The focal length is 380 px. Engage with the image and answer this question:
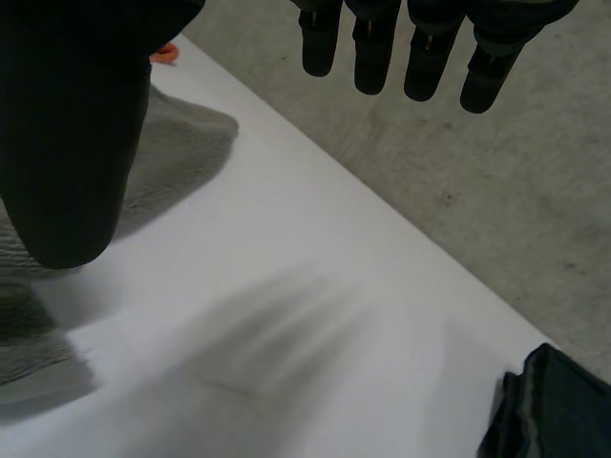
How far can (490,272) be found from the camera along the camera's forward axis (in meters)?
0.619

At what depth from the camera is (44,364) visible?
0.633 feet

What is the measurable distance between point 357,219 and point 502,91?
29.8 cm

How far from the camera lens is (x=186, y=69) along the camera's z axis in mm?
689

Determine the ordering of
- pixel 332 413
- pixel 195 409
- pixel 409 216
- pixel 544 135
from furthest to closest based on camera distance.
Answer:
pixel 409 216
pixel 544 135
pixel 332 413
pixel 195 409

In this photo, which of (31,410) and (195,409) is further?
(195,409)

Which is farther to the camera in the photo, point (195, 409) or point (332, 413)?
point (332, 413)

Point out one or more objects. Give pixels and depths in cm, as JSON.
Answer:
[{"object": "grey towel", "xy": [176, 157], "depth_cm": 40.9}]

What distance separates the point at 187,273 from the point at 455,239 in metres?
0.494

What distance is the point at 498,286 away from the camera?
61.6 cm

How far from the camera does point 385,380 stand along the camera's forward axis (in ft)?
1.020

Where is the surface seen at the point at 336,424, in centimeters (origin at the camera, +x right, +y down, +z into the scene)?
(2.3, 13.5, 25.4)

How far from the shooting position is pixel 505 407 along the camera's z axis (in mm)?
326

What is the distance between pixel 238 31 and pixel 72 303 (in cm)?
74.2

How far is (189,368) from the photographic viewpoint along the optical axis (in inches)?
9.09

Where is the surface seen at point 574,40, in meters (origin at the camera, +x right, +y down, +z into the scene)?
(0.373, -0.255, 0.512)

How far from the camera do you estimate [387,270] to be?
468 millimetres

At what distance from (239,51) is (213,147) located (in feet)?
1.445
